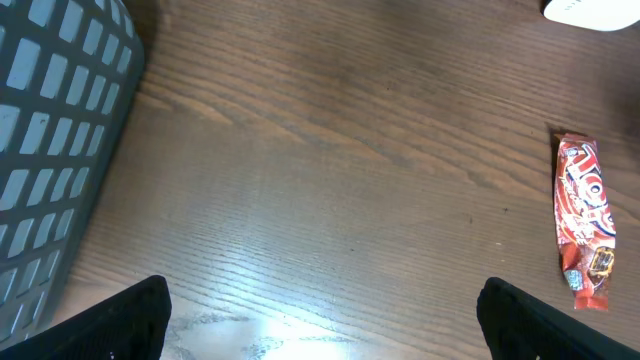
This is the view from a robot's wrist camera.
Q: Distance of the red-orange candy bar from the lens in cm? Tell me briefly.
A: Close to 32.0 centimetres.
Q: how long is the red-orange candy bar actually, not in the image
(Unit: cm) Tell me briefly.
A: About 17.7 centimetres, I think.
